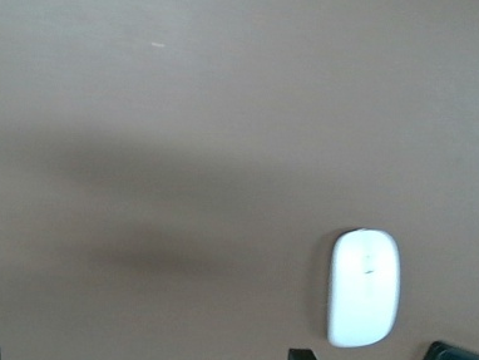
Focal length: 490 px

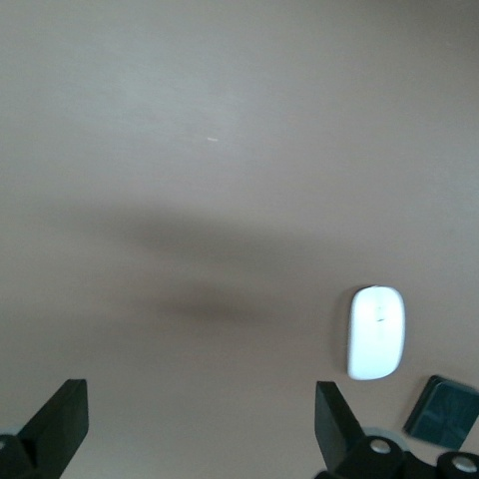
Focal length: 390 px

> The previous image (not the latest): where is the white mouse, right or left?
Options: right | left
right
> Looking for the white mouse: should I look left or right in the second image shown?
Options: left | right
right
